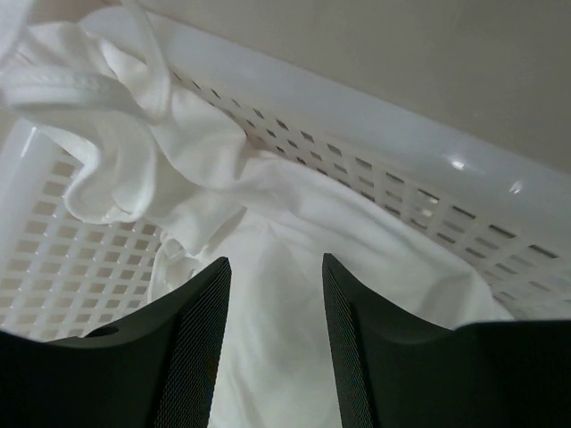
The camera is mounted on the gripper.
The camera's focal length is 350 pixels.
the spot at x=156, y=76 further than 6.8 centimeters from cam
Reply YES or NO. YES
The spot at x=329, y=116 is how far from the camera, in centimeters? 10.0
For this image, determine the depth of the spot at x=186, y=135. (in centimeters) 13.9
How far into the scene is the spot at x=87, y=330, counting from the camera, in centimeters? 20.3
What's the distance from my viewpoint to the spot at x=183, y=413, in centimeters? 8.4
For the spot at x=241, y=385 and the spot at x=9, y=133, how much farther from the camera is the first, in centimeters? 6.4
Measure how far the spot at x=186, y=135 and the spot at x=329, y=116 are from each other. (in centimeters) 6.5
